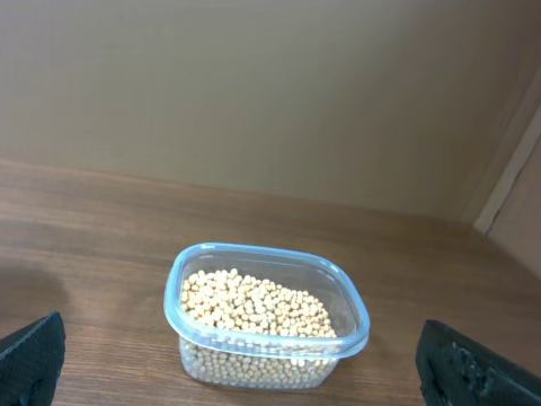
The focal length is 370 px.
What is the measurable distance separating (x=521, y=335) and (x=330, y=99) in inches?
15.90

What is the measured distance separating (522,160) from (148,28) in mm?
657

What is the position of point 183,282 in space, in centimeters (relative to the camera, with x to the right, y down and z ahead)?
(-7.4, 6.7, 30.2)

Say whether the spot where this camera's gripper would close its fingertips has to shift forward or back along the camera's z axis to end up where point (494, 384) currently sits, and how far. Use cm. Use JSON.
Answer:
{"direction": "back", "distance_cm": 2.4}

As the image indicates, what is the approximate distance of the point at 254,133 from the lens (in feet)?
1.974

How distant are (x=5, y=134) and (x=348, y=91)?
1.806 feet

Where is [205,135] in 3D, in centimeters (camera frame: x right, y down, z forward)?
(-10.7, -11.0, 59.2)

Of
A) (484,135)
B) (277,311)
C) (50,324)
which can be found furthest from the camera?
(484,135)

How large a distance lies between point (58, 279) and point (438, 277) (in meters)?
0.481

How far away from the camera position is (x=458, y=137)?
65.6 centimetres

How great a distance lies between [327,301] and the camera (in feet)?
1.145

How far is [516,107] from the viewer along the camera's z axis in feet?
2.119

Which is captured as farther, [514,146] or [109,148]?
[514,146]

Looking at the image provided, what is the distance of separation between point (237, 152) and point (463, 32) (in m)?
0.393

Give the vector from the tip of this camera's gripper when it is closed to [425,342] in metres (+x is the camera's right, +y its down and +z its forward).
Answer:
(0.047, 0.001, 0.001)

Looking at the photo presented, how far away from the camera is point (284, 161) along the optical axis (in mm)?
633

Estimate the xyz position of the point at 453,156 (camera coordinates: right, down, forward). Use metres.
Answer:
(0.324, -0.083, 0.673)

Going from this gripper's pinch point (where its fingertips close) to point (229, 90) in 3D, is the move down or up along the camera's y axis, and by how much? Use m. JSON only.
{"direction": "up", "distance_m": 0.209}

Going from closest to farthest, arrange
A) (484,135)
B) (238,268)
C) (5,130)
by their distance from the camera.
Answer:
1. (238,268)
2. (5,130)
3. (484,135)

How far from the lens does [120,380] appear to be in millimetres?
273

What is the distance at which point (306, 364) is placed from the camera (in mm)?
274

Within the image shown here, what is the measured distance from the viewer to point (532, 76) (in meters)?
0.624

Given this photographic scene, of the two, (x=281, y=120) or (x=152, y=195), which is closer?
(x=152, y=195)

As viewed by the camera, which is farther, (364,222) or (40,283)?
(364,222)

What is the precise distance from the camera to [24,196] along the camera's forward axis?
473 millimetres

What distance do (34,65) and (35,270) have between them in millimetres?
326

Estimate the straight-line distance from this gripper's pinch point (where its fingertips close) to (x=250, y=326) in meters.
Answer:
0.197
